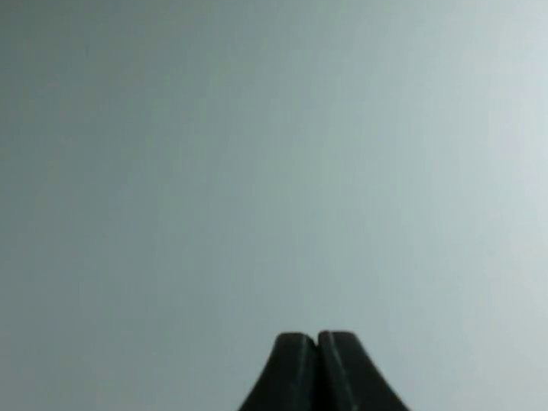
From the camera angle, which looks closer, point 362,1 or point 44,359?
point 44,359

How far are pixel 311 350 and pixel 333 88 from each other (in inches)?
14.67

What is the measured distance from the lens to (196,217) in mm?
427

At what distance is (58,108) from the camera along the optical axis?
1.464 ft

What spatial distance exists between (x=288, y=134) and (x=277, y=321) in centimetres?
12.1

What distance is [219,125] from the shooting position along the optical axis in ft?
1.471

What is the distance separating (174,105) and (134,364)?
165 millimetres

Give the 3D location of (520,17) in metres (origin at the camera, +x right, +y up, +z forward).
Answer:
(0.174, 0.133, 0.488)

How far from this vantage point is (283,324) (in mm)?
411

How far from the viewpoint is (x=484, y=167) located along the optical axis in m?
0.452

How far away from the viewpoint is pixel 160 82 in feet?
1.494

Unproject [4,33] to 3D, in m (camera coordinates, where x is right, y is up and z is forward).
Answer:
(-0.177, 0.113, 0.463)

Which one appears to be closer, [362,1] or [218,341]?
[218,341]

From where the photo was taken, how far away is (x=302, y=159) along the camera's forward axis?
44.5 cm

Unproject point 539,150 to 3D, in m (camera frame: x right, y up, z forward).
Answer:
(0.177, 0.036, 0.458)

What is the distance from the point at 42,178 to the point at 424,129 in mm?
246

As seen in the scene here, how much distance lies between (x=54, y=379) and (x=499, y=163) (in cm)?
30.5

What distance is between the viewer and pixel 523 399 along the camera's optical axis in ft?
1.343

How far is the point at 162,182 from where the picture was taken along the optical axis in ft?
1.422

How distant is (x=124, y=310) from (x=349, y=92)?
0.661ft
